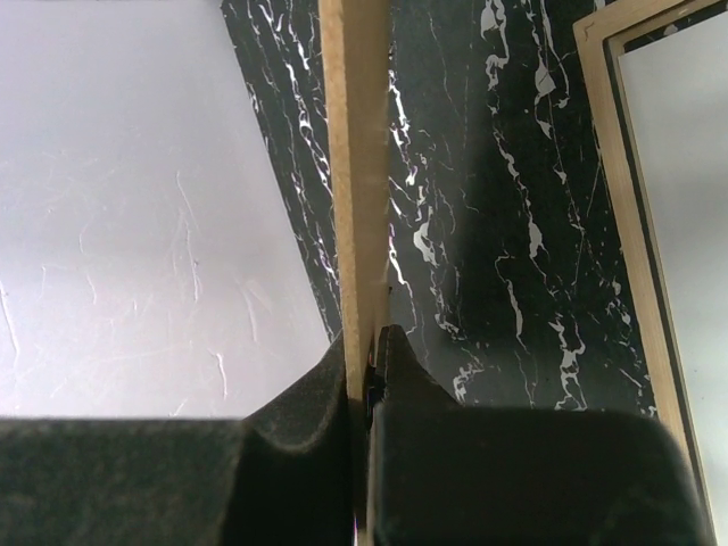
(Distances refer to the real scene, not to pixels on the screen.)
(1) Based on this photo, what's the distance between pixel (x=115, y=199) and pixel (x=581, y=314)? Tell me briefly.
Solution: Just about 52.7cm.
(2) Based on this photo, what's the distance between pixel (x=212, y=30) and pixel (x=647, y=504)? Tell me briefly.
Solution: Just about 75.4cm.
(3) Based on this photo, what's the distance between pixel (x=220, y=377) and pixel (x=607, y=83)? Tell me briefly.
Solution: Just about 54.9cm.
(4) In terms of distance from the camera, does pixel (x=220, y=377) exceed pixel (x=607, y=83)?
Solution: Yes.
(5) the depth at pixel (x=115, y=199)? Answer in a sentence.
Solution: The camera is 59.8cm from pixel (x=115, y=199).
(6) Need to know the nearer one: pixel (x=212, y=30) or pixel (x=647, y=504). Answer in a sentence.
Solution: It looks like pixel (x=647, y=504) is nearer.
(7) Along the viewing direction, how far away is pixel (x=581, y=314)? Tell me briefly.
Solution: Maybe 34.5cm.
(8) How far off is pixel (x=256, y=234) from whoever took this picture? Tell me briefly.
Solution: Depth: 67.8cm.
